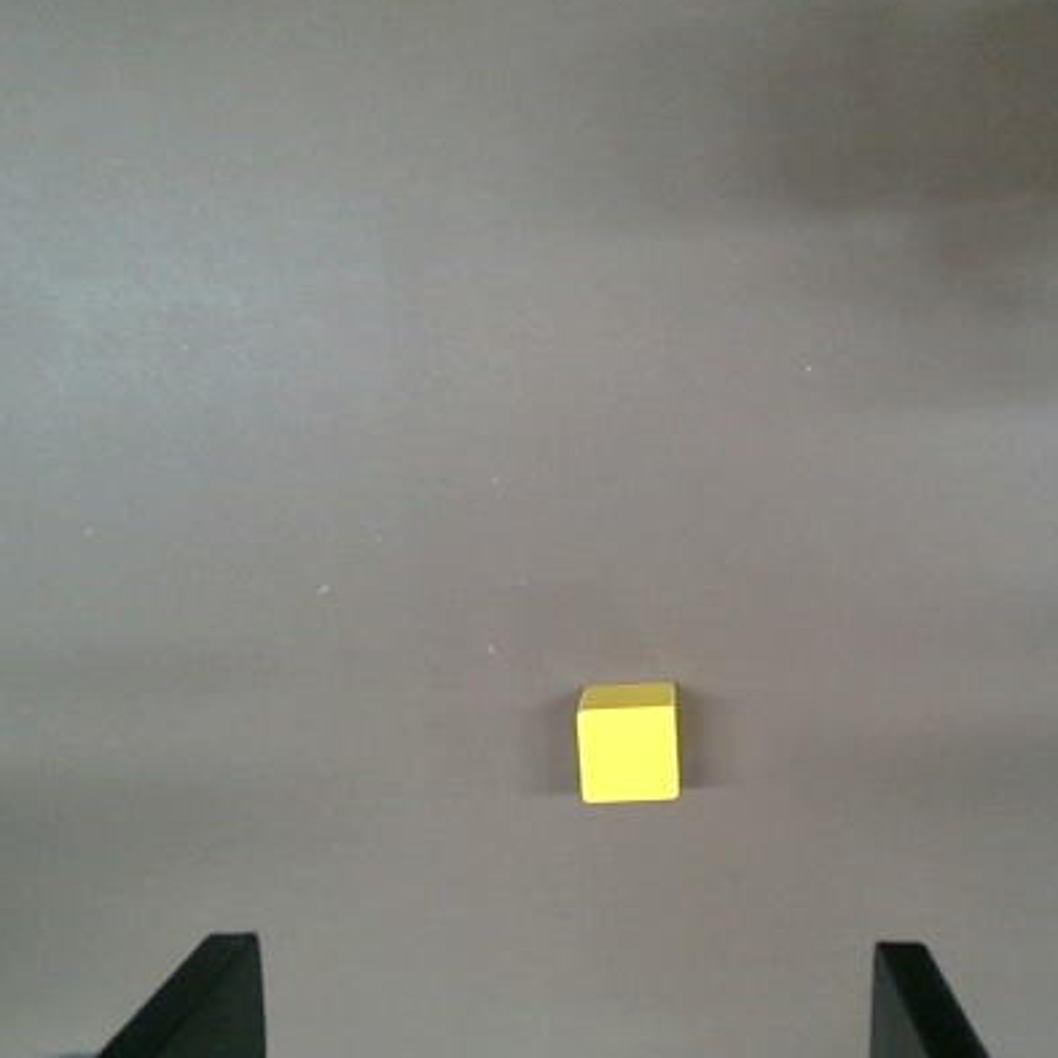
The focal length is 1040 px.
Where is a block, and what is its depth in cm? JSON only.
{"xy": [629, 745], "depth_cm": 51.5}
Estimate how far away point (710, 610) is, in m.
0.556
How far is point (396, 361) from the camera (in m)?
0.538
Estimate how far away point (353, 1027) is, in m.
0.608
